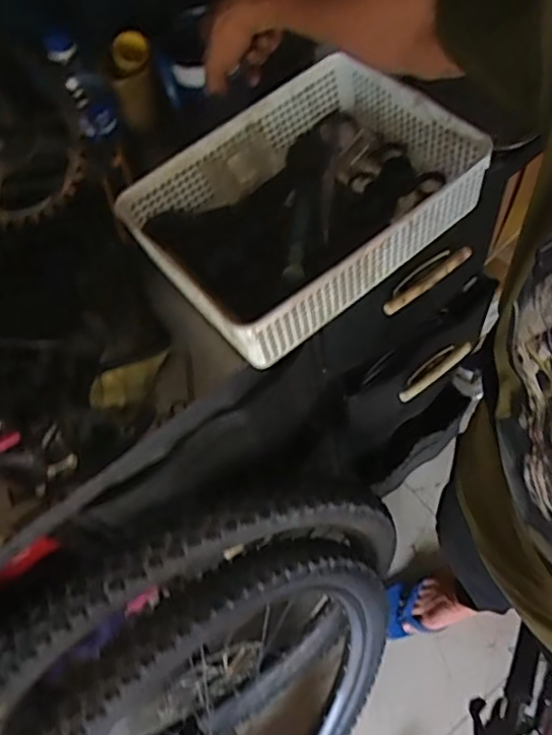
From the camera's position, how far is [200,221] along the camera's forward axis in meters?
0.734

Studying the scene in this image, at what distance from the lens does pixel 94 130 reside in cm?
77.9

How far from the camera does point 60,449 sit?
634 millimetres

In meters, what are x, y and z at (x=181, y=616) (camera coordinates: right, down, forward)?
(-0.108, 0.285, 0.734)

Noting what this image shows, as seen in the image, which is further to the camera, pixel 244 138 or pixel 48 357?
pixel 244 138

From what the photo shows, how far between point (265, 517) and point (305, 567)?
10.9 centimetres

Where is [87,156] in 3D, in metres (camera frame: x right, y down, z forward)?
(-0.158, -0.178, 0.544)

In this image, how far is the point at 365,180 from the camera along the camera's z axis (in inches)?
29.25

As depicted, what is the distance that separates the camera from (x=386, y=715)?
1228 millimetres

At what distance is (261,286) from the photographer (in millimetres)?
658

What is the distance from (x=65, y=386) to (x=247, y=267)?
226 mm

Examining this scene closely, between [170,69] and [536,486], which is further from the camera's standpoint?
[170,69]

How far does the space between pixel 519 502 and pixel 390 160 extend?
433 mm

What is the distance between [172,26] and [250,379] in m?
0.455

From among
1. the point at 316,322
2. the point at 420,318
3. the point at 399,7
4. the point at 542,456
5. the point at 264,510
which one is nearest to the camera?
the point at 542,456

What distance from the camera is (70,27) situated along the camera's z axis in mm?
660

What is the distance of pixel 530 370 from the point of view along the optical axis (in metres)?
0.373

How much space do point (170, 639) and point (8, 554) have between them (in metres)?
0.215

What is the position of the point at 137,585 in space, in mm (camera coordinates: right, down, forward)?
(-154, 243, 719)

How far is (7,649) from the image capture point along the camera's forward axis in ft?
2.339

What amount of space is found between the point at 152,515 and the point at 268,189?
0.421 meters

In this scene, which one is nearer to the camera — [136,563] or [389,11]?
[389,11]

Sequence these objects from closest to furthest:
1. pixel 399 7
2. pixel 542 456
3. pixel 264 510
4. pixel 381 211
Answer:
pixel 542 456, pixel 399 7, pixel 381 211, pixel 264 510
